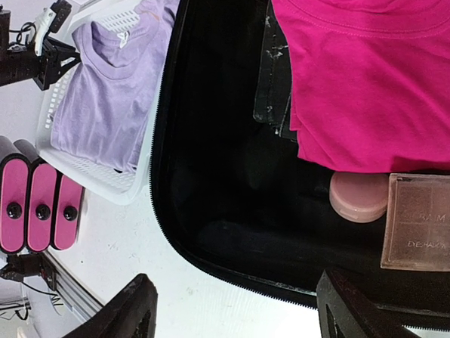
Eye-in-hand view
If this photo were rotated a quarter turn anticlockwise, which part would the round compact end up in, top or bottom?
top
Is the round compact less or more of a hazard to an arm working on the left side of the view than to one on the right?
less
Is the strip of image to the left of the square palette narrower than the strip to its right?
no
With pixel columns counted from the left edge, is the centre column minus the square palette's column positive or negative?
negative
